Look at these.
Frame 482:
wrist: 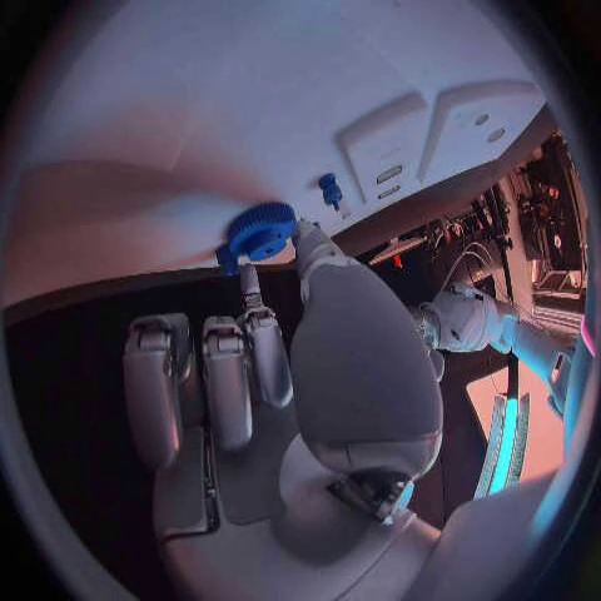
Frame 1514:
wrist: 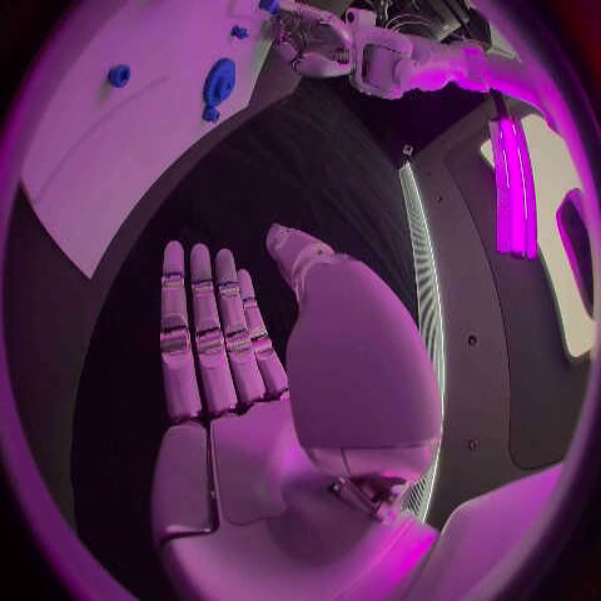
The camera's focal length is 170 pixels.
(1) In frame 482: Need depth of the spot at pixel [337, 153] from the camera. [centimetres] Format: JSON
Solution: {"value_cm": 8.7}
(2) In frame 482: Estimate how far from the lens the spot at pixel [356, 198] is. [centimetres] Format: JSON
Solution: {"value_cm": 15.4}
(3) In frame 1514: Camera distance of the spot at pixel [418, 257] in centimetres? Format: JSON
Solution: {"value_cm": 148.1}
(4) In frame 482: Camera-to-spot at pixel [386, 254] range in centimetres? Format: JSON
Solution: {"value_cm": 137.8}
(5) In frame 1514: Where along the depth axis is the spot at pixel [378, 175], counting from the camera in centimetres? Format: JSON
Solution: {"value_cm": 154.4}
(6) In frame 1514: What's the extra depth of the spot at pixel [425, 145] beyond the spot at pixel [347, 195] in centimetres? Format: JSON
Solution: {"value_cm": 57.5}
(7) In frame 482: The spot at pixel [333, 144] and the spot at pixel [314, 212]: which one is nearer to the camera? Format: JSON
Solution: {"value": "spot at pixel [333, 144]"}
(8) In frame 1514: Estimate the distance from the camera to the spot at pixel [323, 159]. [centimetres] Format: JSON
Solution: {"value_cm": 107.2}
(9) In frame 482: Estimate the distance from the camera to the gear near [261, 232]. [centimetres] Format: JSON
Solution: {"value_cm": 12.4}
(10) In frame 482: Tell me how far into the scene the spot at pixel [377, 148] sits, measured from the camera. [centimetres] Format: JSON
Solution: {"value_cm": 7.8}
